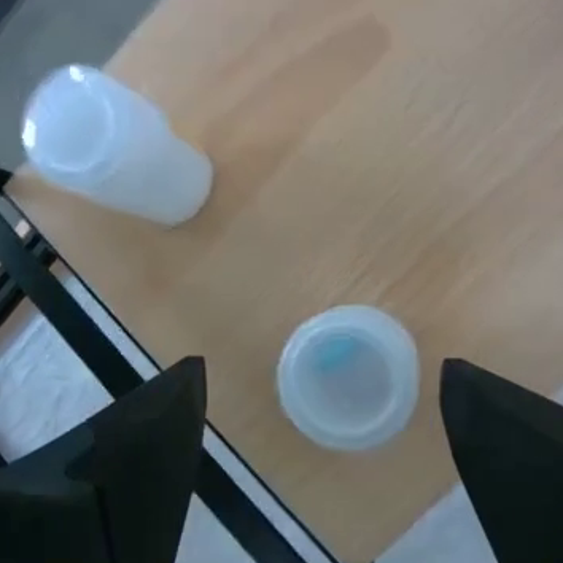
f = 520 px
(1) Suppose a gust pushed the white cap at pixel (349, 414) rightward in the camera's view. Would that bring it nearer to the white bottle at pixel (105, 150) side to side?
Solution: no
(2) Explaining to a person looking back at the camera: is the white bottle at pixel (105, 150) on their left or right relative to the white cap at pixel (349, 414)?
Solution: right
